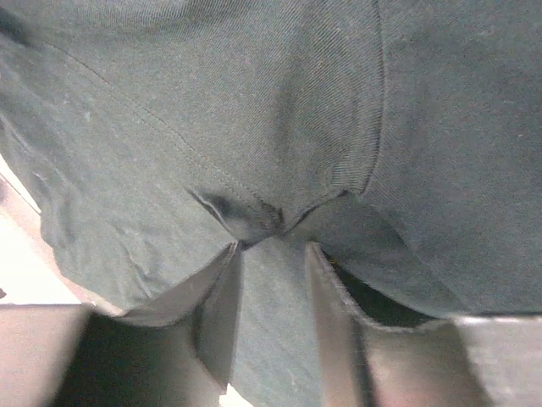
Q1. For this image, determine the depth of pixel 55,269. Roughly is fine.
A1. 40 centimetres

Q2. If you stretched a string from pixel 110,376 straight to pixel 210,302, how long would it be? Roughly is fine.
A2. 4 centimetres

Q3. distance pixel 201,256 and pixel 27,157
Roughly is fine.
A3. 18 centimetres

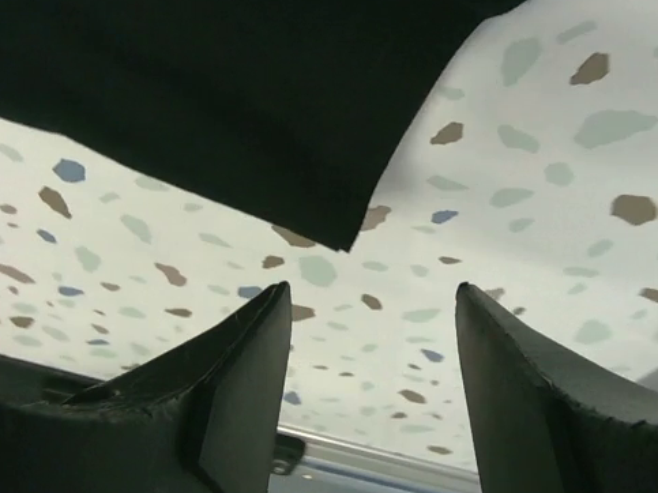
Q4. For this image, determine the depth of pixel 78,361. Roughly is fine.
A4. 39 centimetres

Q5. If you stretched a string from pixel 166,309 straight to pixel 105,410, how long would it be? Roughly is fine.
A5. 26 centimetres

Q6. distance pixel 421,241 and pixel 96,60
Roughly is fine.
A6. 14 centimetres

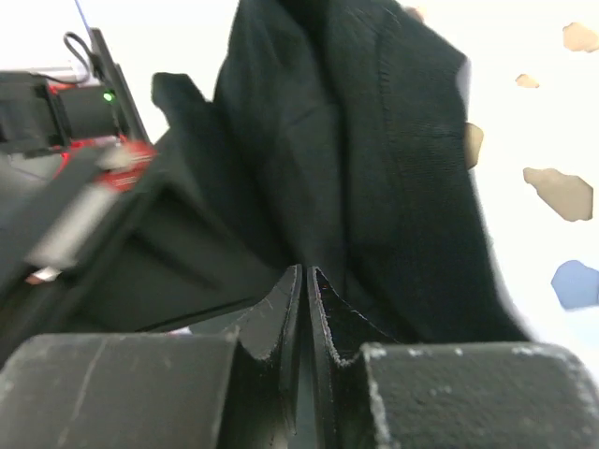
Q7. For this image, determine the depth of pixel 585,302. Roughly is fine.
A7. 10 centimetres

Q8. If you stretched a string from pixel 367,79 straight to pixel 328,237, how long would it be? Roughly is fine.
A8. 6 centimetres

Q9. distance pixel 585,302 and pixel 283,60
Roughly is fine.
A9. 13 centimetres

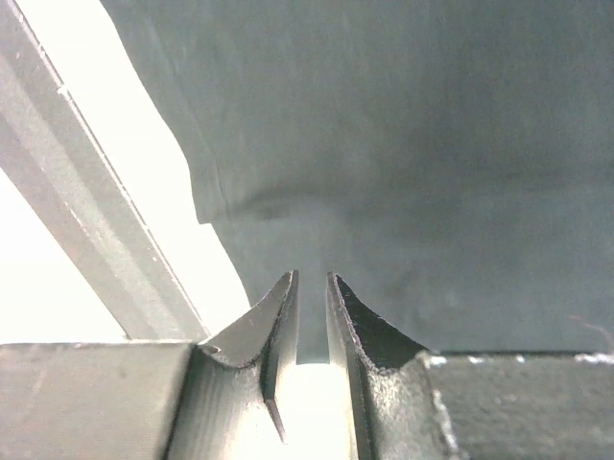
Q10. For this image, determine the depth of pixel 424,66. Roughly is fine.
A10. 13 centimetres

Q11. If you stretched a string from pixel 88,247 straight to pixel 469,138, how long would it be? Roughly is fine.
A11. 29 centimetres

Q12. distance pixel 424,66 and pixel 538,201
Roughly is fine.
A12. 7 centimetres

